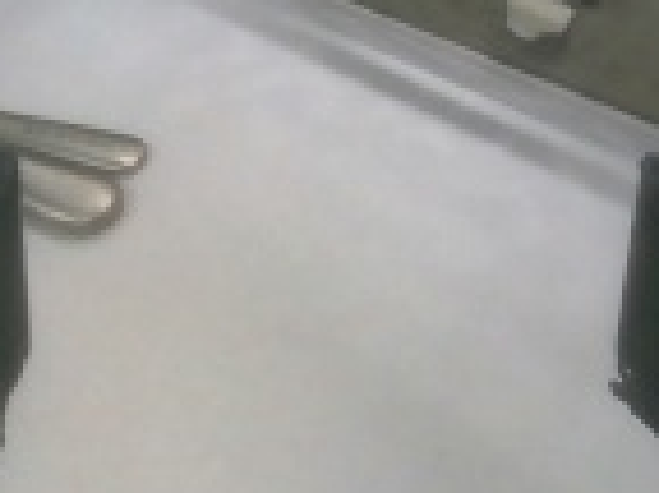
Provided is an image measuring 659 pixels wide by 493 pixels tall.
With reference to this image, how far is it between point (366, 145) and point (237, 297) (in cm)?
5.4

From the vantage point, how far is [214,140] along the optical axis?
0.266m

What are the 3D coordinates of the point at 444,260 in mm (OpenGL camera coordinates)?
(25, -3, -232)

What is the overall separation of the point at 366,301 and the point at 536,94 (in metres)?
0.075

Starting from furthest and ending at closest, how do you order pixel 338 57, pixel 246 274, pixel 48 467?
pixel 338 57 > pixel 246 274 > pixel 48 467

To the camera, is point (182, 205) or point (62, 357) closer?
point (62, 357)

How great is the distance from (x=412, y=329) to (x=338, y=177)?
0.048 meters

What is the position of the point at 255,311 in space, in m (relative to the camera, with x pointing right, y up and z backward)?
(-0.017, -0.014, -0.230)

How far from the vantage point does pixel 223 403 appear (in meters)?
0.217

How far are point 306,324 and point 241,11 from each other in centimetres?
11.5

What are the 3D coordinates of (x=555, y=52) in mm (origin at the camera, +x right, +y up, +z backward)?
(54, 48, -247)

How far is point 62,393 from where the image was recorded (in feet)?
0.733

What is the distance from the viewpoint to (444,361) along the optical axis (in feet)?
0.710

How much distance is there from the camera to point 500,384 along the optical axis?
0.211m

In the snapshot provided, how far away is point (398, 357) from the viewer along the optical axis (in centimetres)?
21.8

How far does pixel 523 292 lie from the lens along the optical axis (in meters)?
0.224

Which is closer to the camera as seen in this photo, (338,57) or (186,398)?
(186,398)

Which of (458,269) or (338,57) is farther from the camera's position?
(338,57)

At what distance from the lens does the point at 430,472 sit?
0.662 feet

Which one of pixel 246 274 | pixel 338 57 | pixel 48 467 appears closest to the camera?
pixel 48 467

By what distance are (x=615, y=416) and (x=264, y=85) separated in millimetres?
129

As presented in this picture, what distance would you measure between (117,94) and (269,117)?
4.9cm

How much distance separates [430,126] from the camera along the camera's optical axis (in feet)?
0.847
